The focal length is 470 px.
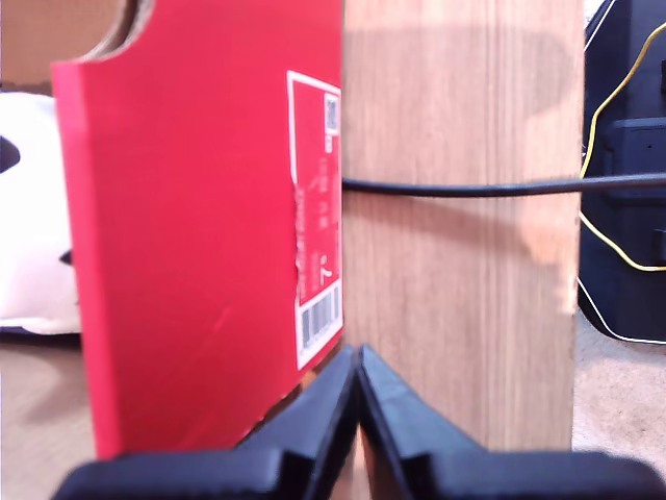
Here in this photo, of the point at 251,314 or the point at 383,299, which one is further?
the point at 383,299

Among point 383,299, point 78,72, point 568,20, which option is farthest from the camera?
point 383,299

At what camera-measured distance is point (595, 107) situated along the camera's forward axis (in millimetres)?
678

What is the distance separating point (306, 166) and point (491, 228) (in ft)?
0.22

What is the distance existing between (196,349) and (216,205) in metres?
0.03

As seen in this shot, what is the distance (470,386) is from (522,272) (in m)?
0.05

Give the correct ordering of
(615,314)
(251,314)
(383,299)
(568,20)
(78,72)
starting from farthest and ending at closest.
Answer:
1. (615,314)
2. (383,299)
3. (568,20)
4. (251,314)
5. (78,72)

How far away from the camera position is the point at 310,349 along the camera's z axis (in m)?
0.16

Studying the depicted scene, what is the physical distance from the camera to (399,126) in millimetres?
171

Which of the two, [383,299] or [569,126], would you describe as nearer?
[569,126]

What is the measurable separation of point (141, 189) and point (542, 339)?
136 mm

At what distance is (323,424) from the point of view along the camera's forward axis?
3.46 inches

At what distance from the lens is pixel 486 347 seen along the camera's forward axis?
169mm

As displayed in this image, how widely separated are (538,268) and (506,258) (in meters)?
0.01

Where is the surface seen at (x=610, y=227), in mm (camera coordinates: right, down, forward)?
(394, -47, 702)

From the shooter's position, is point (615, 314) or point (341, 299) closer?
point (341, 299)

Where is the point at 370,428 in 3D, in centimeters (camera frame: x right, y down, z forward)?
(0.6, 3.7, 10.4)

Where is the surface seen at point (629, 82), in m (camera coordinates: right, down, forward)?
(0.394, -0.246, 0.656)

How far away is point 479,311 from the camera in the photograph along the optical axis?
0.17m

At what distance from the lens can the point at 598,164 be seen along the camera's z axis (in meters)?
0.69

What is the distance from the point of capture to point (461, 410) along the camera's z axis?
0.18 metres

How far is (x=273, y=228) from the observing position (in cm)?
12.8
